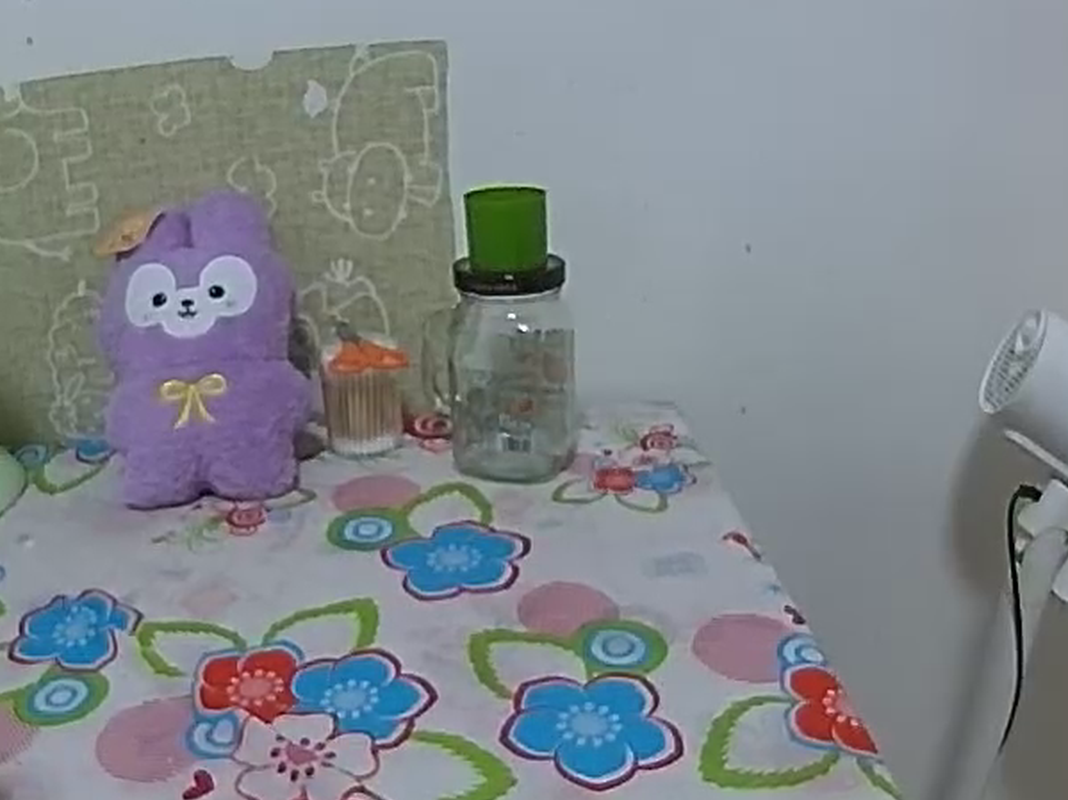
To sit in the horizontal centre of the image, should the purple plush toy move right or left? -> right
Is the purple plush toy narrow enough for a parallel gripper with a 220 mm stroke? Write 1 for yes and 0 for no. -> 1
